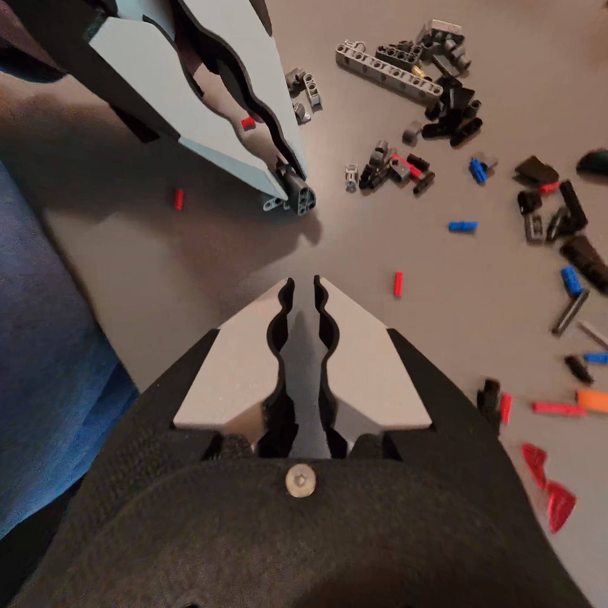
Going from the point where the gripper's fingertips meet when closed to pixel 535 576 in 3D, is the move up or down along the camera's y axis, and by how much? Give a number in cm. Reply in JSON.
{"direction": "down", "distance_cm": 5.7}

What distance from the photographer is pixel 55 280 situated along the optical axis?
0.598 ft

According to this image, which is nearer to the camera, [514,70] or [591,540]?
[591,540]

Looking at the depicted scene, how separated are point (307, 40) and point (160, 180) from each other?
164 millimetres

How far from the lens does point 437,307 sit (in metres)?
0.161

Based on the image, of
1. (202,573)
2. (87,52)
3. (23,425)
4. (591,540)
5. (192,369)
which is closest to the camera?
(202,573)

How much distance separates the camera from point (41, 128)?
22.7cm

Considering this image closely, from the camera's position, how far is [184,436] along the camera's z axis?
0.060 m

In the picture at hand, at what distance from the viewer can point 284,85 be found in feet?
0.428

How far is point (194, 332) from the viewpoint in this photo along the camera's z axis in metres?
0.179

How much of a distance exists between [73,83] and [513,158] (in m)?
0.368

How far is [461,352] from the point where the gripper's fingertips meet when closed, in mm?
105

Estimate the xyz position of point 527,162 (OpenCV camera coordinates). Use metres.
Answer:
(0.141, -0.089, 0.161)

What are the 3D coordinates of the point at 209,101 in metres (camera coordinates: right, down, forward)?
(-0.077, -0.166, 0.209)

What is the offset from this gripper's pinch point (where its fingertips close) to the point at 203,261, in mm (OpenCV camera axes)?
(-74, -16, 35)

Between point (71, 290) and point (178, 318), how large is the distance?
86 millimetres

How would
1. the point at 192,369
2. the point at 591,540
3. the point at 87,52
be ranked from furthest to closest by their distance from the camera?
the point at 591,540
the point at 87,52
the point at 192,369

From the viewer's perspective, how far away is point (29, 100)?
0.234 meters

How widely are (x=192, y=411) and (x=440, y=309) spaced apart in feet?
0.492

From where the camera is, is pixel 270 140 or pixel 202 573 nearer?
pixel 202 573

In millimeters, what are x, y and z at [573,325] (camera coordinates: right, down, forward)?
(157, 12, 148)

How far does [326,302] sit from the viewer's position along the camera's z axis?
11.0 cm

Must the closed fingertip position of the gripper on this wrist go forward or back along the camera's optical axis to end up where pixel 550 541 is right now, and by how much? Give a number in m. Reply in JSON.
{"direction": "back", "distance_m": 0.019}

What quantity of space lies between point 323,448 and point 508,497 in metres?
0.120

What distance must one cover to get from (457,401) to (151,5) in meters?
0.204

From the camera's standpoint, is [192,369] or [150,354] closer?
[192,369]

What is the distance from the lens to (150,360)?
0.589 ft
